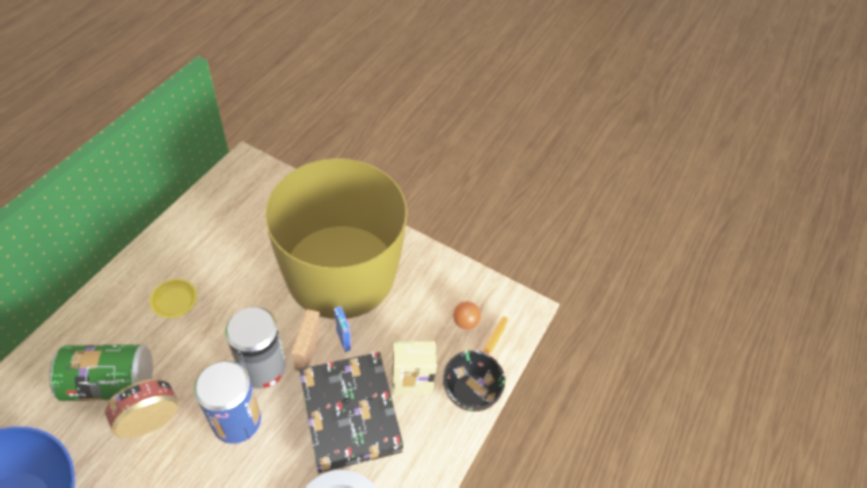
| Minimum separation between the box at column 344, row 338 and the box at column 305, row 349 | 0.9 inches |
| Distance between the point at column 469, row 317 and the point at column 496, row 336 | 1.9 inches |
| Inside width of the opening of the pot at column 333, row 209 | 7.6 inches |
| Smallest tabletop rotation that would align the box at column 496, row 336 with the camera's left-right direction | 61° |
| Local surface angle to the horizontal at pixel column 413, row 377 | 90° |
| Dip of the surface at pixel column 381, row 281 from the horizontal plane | 85° |
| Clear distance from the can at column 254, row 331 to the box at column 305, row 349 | 0.5 inches |
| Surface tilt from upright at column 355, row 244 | 90° |
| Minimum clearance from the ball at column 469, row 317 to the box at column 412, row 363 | 3.0 inches |
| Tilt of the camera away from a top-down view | 36° |
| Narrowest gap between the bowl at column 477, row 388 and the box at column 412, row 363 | 0.5 inches |
